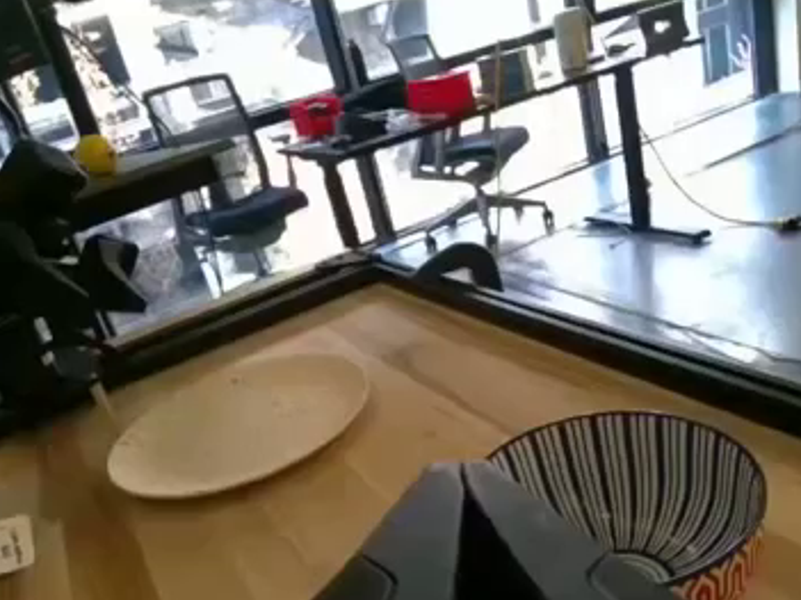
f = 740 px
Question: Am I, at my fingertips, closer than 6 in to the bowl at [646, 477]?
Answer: nope

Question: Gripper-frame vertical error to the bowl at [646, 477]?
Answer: down by 4.6 in

